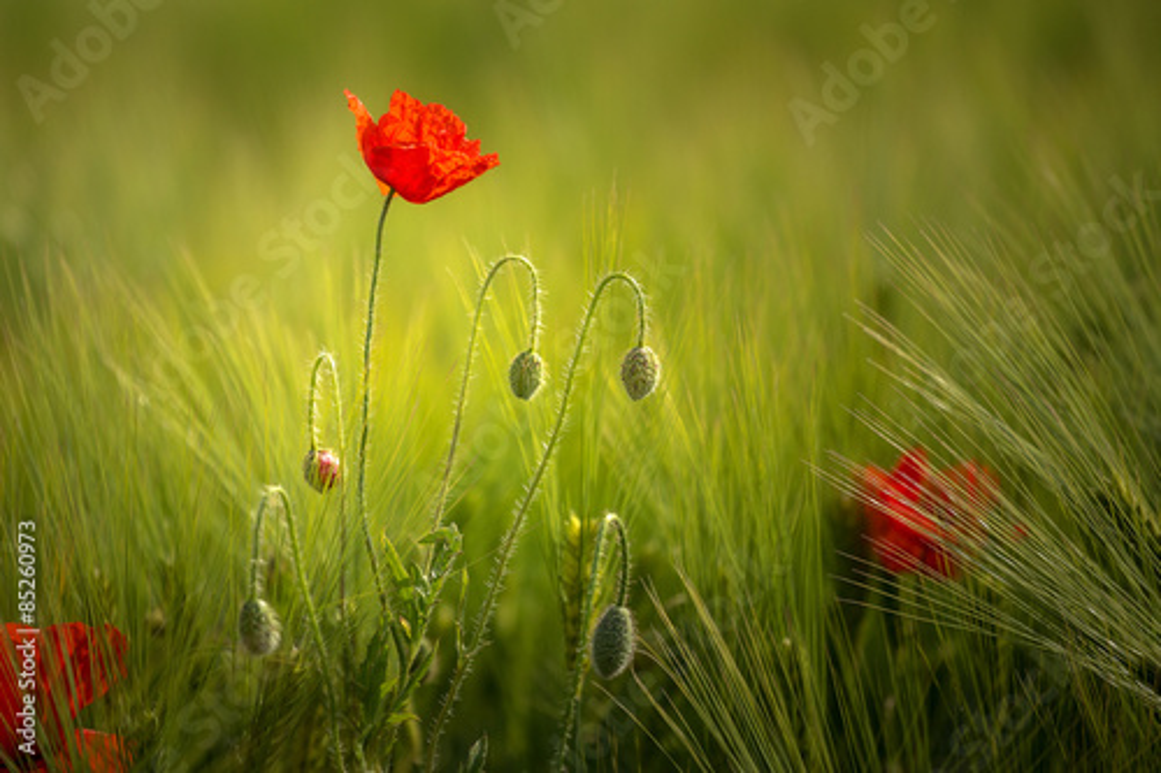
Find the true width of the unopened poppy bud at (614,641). Approx. 0.5 inches
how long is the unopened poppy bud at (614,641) Approx. 0.9 inches
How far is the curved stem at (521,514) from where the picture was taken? Approx. 21.1 inches
